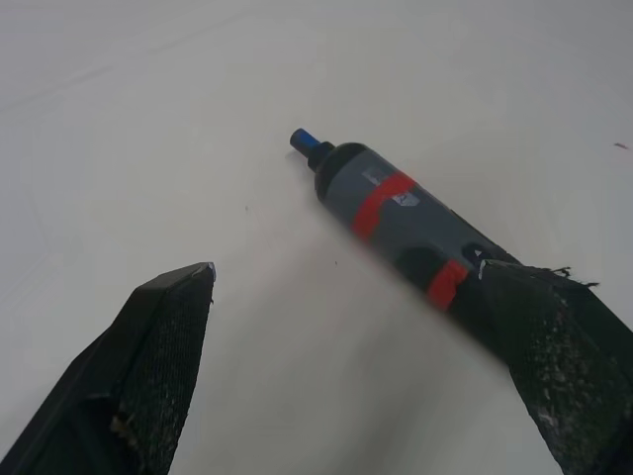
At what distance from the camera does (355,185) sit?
0.171 metres

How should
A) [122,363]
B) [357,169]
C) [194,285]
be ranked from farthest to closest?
[357,169] > [194,285] > [122,363]

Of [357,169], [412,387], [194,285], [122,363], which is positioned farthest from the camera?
[357,169]

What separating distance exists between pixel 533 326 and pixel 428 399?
0.073 meters

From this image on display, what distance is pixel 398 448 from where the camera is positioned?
13.0 centimetres

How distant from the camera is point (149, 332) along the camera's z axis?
66 millimetres

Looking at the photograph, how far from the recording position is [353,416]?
5.38 inches

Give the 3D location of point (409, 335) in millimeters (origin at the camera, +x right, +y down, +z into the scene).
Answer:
(38, 39, 158)

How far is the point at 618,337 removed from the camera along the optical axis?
0.063 metres

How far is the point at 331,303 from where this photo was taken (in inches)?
6.46

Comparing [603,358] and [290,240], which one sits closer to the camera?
[603,358]

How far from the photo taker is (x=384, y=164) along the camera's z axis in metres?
0.177

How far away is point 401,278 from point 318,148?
7.2 cm

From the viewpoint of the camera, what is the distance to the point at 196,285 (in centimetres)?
8.9

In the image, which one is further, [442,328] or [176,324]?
[442,328]

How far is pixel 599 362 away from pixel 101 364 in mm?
78

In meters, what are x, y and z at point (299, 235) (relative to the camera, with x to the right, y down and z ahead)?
(-0.008, -0.002, 0.182)

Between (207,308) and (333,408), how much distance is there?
0.218 feet

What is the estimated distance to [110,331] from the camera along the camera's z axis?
0.066 meters

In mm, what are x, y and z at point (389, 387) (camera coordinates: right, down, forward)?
(27, 54, 144)

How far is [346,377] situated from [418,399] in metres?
0.027
